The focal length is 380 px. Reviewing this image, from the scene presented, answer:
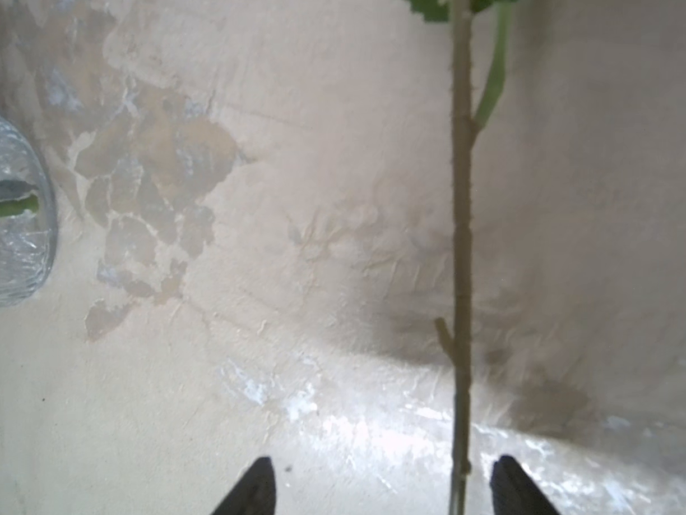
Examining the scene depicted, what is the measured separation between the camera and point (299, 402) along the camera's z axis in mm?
137

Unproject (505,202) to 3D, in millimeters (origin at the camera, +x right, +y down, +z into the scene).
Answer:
(44, -14, 97)

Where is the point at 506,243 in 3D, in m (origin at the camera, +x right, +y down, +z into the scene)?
(0.045, -0.003, 0.098)

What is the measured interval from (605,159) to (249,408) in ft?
0.458

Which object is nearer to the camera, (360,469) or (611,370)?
(611,370)

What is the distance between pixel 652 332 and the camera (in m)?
0.086

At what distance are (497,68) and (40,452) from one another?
0.903ft

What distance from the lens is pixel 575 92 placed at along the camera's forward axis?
0.087m

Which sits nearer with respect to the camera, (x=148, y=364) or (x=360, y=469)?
(x=360, y=469)

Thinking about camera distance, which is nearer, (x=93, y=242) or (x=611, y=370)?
(x=611, y=370)

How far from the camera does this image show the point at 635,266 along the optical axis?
0.280 ft

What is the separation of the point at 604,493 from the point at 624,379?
1.25 inches

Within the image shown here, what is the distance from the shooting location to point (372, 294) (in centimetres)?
11.8

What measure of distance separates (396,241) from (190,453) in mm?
127

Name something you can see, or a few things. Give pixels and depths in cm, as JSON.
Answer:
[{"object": "loose sunflower", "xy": [462, 226], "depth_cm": 10.3}]

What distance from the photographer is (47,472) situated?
219 mm

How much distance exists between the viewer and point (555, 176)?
9.1 cm

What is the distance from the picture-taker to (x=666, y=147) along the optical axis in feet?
0.262
